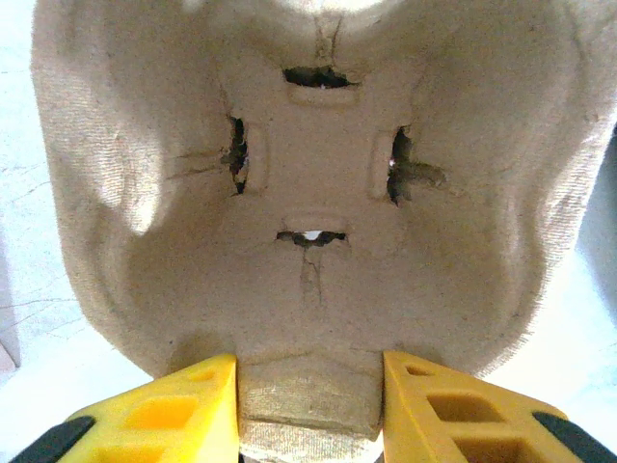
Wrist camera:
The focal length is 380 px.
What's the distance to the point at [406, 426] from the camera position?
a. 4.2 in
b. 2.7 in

b

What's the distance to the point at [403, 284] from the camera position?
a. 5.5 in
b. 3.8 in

b

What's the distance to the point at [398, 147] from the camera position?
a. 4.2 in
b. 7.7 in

a

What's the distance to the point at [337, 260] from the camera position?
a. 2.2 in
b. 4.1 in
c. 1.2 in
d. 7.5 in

b

